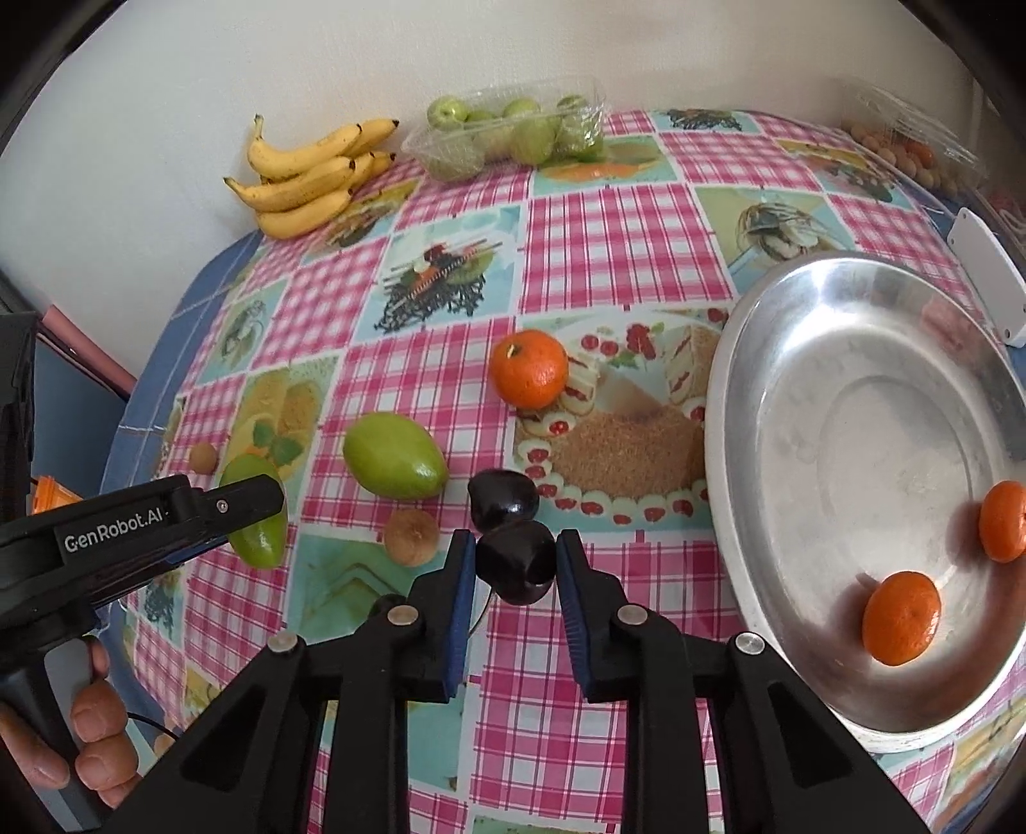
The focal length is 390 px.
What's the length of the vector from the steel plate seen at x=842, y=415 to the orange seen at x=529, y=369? 15.1 centimeters
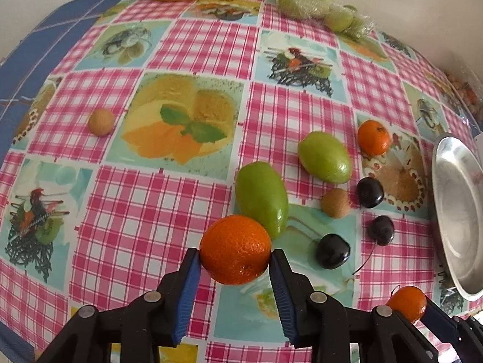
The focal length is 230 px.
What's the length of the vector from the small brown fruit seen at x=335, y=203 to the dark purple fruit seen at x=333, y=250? 3.6 centimeters
